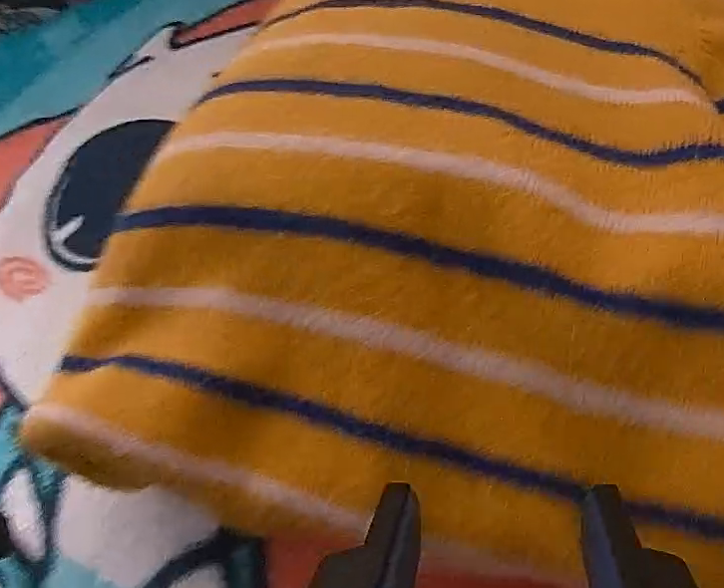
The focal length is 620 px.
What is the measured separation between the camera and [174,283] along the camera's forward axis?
156 mm

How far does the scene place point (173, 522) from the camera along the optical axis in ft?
0.591

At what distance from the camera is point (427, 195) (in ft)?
0.450

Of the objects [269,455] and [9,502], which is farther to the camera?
[9,502]

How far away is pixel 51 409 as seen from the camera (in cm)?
15.5

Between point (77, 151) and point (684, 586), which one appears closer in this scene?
point (684, 586)

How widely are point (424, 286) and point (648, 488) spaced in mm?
63

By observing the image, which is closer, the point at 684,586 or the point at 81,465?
the point at 684,586

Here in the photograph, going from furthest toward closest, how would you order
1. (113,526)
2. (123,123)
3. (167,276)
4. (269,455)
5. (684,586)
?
(123,123), (113,526), (167,276), (269,455), (684,586)

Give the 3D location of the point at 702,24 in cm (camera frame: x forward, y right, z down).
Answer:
(15.8, 10.1, -8.8)

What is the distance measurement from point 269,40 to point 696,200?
0.141 meters

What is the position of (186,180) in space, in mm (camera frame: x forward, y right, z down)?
(162, -49, -31)

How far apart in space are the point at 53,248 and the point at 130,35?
199 millimetres

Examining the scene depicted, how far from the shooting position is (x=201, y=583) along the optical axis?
167 mm

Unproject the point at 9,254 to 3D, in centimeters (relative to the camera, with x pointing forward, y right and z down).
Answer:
(29.3, -19.3, -2.4)

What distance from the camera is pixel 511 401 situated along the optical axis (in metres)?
0.120

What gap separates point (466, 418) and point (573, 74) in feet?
0.317

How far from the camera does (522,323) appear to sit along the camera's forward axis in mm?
122

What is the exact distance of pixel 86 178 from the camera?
0.304m

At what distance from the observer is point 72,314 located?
0.250 metres

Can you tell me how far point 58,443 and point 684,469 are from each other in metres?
0.154

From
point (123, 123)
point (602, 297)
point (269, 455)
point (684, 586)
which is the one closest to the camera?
point (684, 586)

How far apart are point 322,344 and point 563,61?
0.100 metres
